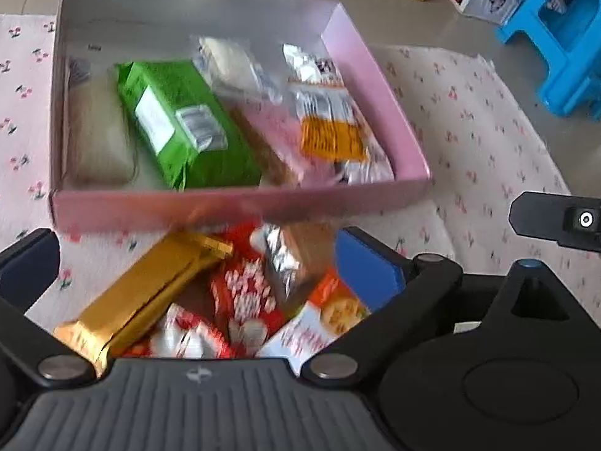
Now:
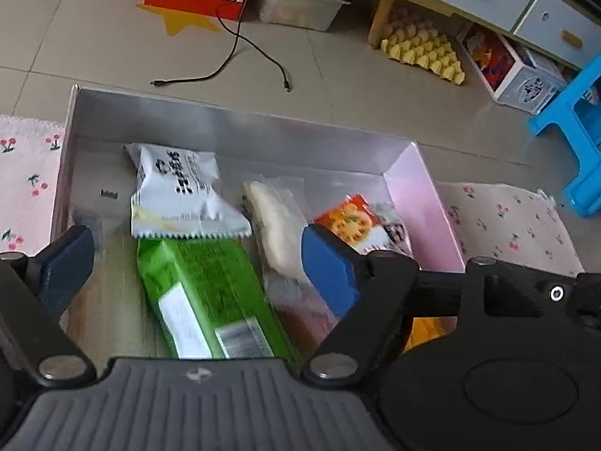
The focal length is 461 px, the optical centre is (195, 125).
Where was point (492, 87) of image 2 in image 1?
[457, 1]
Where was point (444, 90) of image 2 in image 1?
[408, 5]
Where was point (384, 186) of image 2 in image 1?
[322, 45]
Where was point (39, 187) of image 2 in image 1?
[41, 56]
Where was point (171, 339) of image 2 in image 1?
[147, 134]
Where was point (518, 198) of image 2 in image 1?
[454, 60]
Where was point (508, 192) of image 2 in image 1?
[444, 55]
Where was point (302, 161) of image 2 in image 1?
[247, 25]
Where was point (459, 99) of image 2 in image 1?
[424, 13]
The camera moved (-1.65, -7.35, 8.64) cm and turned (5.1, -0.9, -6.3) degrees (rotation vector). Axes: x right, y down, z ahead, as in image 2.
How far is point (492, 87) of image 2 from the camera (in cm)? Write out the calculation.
Match in image 1: (457, 1)
Lens distortion: too large to triangulate
Estimated depth: about 118.6 cm
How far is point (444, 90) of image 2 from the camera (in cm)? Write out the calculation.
Match in image 1: (408, 5)
Lens distortion: too large to triangulate
Estimated depth: about 111.8 cm
